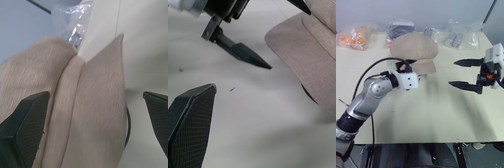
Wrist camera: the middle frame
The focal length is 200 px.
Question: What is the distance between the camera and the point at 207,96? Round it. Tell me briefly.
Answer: I'd estimate 9 cm.

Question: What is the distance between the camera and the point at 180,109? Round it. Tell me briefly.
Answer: I'd estimate 7 cm.

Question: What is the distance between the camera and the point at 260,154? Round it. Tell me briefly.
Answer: I'd estimate 25 cm.

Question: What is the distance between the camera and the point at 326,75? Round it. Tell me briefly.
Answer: I'd estimate 21 cm.

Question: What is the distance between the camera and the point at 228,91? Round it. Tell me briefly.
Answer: I'd estimate 30 cm.

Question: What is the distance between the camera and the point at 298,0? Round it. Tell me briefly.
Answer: I'd estimate 20 cm.

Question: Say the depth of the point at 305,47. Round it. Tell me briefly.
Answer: I'd estimate 23 cm.

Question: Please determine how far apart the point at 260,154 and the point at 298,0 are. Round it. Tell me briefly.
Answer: I'd say 18 cm.

